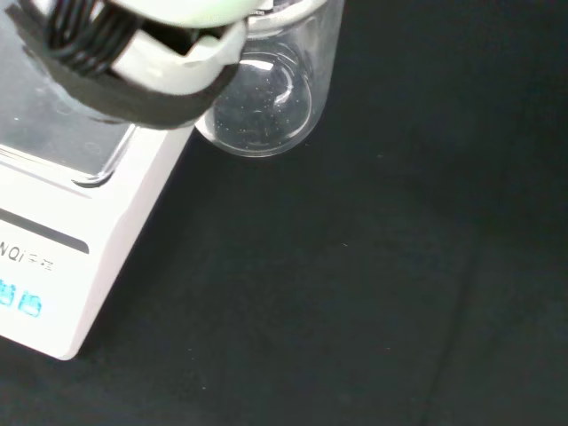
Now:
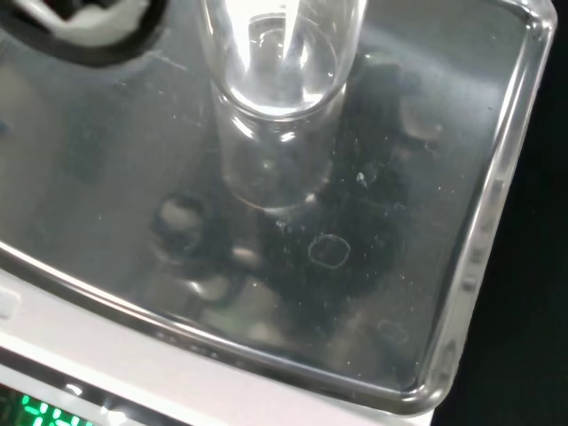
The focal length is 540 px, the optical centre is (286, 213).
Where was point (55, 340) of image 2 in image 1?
out of view
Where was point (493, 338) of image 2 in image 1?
[206, 196]
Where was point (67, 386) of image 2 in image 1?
out of view
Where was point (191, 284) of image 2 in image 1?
out of view
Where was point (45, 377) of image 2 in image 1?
out of view
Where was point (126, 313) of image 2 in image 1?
out of view
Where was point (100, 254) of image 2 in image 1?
out of view
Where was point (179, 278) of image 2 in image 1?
out of view
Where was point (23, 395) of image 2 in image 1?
out of view
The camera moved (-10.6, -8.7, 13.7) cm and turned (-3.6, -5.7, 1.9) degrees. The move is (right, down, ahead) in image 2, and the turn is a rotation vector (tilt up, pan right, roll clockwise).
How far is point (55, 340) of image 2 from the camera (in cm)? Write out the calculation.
Same point in image 1: out of view, so can't triangulate
Depth ≈ 17.2 cm
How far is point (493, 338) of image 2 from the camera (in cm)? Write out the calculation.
Same point in image 1: (206, 196)
Lens distortion: small
Corrected for the turn = (206, 196) rotated by (3.6, 5.7, -1.9) degrees = (259, 164)
Parallax in x = 259 - 493 = -234 px
Pixels from centre = 259 - 286 = -27 px
Depth = (focal length × move right - pixels from centre × move ahead) / parallax = (540 × (-10.6) - (-27) × 13.7) / (-234) = (-5724 - (-369.9)) / (-234) = -5354.1 / (-234) = 22.9 cm
